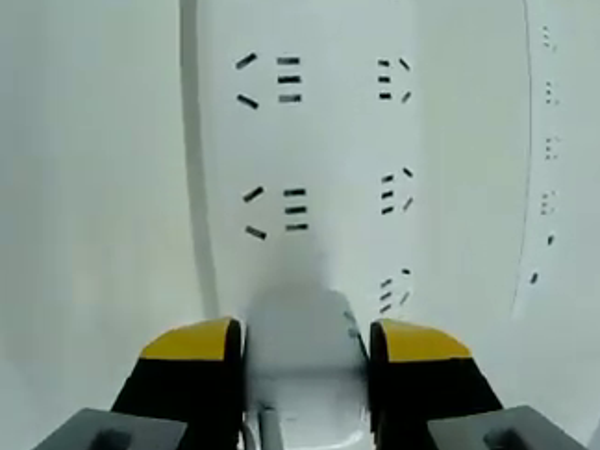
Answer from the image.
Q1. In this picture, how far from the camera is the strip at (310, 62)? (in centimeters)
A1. 12.6

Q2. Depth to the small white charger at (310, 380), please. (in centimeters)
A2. 9.4

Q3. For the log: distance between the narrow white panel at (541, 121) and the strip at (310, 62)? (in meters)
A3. 0.204

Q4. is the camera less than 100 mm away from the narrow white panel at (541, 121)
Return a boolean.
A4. False

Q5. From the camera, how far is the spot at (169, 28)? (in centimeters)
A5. 12.9

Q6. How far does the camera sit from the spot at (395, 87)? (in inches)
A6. 5.7

